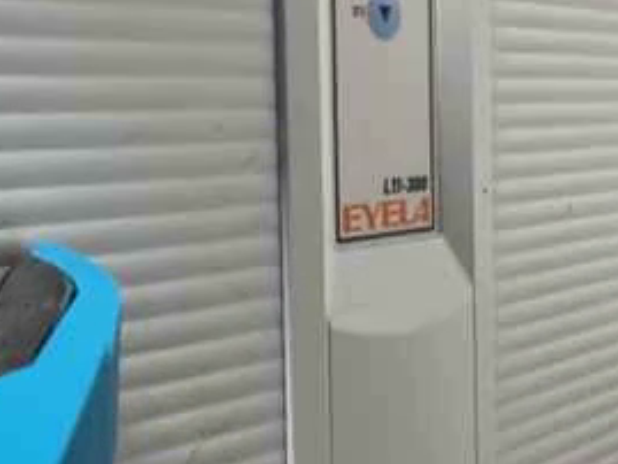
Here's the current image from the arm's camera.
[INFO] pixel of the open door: Open door not found.
[INFO] the ribbed door at (129, 102) depth (cm): 15.6
